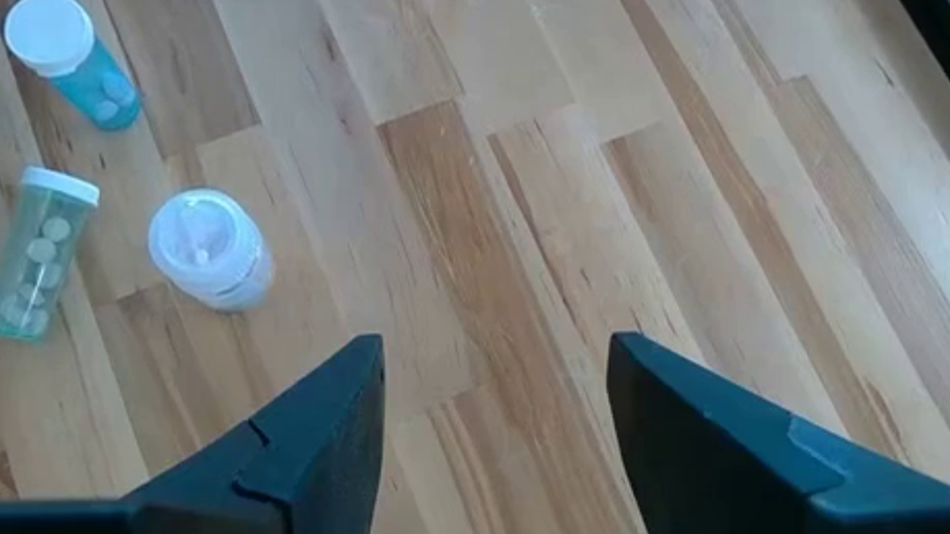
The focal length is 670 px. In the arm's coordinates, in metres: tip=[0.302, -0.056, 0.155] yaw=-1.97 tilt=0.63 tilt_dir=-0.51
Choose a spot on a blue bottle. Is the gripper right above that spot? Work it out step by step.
Blue bottle: pixel (50, 38)
Spot straight below the gripper: (437, 401)
Offset right in the image ~ -0.136 m
Offset up in the image ~ 0.113 m
Image right, in the arm's axes = (cos(yaw), sin(yaw)) = (cos(-1.97), sin(-1.97)) = (-0.389, -0.921)
Image up, in the arm's axes = (-sin(yaw), cos(yaw)) = (0.921, -0.389)
Move = offset right * image right + offset up * image up = -0.136 * (-0.389, -0.921) + 0.113 * (0.921, -0.389) = (0.157, 0.081) m
New position = tip + move = (0.302, -0.056) + (0.157, 0.081) = (0.459, 0.025) m
Distance to move = sqrt(0.157**2 + 0.081**2) = 0.177 m
Lined up (within 0.02 m)? 0.177 >= 0.02, so no
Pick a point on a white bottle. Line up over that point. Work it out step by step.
White bottle: pixel (212, 255)
Spot straight below the gripper: (437, 401)
Offset right in the image ~ -0.077 m
Offset up in the image ~ 0.042 m
Image right, in the arm's axes = (cos(yaw), sin(yaw)) = (cos(-1.97), sin(-1.97)) = (-0.389, -0.921)
Image up, in the arm's axes = (-sin(yaw), cos(yaw)) = (0.921, -0.389)
Move = offset right * image right + offset up * image up = -0.077 * (-0.389, -0.921) + 0.042 * (0.921, -0.389) = (0.069, 0.055) m
New position = tip + move = (0.302, -0.056) + (0.069, 0.055) = (0.371, -0.001) m
Distance to move = sqrt(0.069**2 + 0.055**2) = 0.088 m
Lined up to begin with (within 0.02 m)? 0.088 >= 0.02, so no
